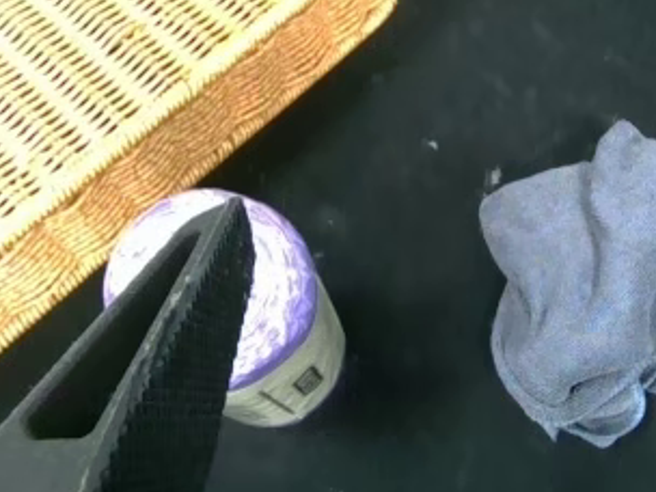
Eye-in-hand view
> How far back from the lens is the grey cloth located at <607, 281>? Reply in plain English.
The grey cloth located at <607, 281> sits 254 mm from the camera.
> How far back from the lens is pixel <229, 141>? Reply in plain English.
Pixel <229, 141> sits 340 mm from the camera.
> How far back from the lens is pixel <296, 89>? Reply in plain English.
Pixel <296, 89> sits 351 mm from the camera.
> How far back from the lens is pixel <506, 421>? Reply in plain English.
Pixel <506, 421> sits 296 mm from the camera.
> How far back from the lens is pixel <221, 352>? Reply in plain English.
Pixel <221, 352> sits 108 mm from the camera.
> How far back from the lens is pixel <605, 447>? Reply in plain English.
Pixel <605, 447> sits 288 mm from the camera.
